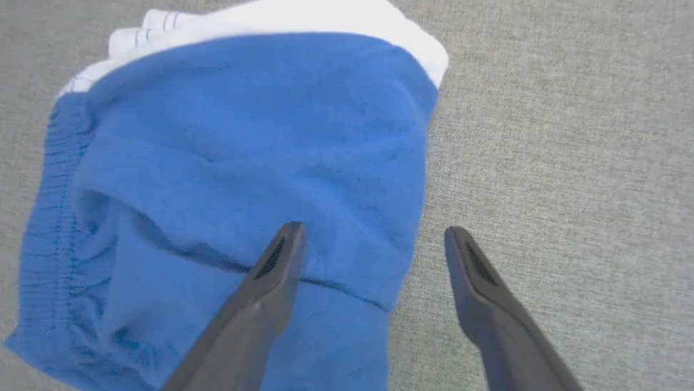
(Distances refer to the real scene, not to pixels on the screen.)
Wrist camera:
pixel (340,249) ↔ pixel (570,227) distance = 9.3cm.
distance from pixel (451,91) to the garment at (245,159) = 9.1cm.
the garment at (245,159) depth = 11.5cm.
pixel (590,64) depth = 14.2cm.
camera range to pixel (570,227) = 13.5cm.
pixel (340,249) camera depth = 10.8cm.
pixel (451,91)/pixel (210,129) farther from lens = Pixel (451,91).
